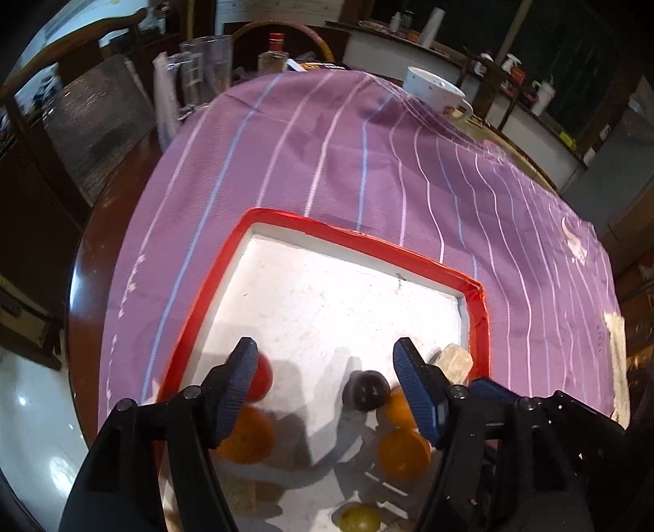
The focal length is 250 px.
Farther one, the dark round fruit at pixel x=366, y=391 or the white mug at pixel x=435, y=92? The white mug
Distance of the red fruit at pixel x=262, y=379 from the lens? 13.1cm
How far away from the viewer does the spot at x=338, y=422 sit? 14.2cm
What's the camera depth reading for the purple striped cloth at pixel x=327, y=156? 22.2cm
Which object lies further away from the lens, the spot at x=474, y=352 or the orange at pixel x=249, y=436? The spot at x=474, y=352
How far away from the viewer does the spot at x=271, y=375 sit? 14.3cm
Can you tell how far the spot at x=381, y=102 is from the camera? 27.1cm
